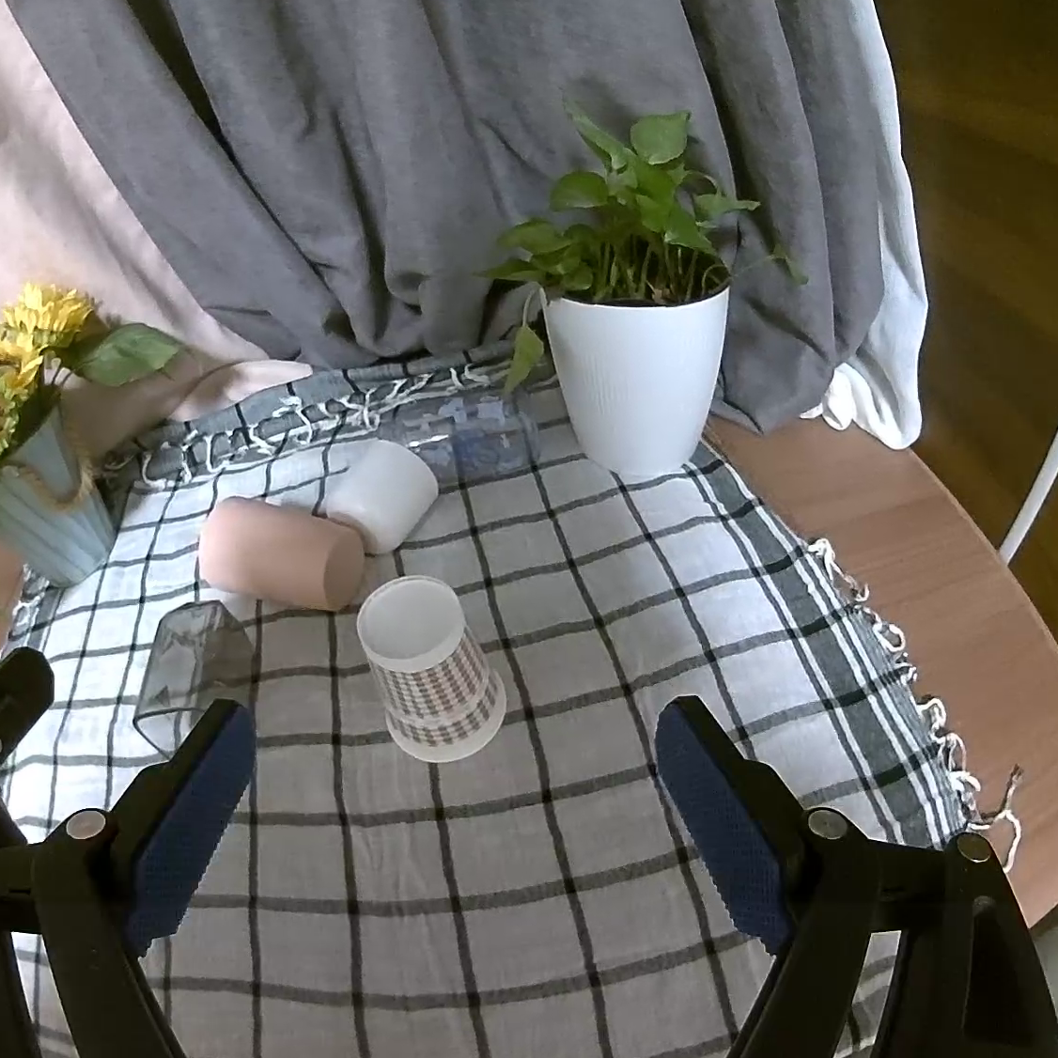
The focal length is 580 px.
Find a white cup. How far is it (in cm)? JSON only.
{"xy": [386, 490], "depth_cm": 39.9}
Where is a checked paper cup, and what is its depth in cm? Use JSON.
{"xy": [438, 685], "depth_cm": 26.6}
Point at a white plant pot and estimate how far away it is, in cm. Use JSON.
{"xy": [636, 371], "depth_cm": 35.6}
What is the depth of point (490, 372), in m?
0.53
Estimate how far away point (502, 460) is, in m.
0.43
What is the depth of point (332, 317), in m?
0.50
